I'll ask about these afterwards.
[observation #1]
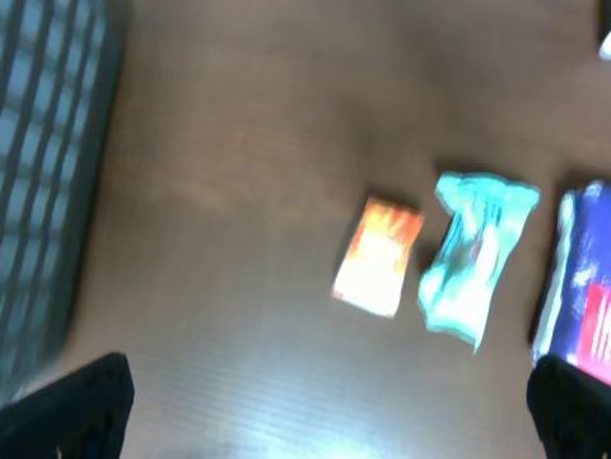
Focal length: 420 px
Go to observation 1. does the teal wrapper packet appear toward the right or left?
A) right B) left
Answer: A)
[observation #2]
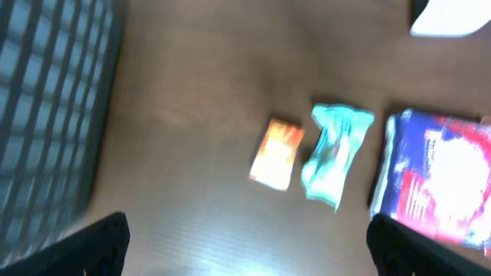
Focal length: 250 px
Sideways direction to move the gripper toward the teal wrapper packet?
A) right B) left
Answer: A)
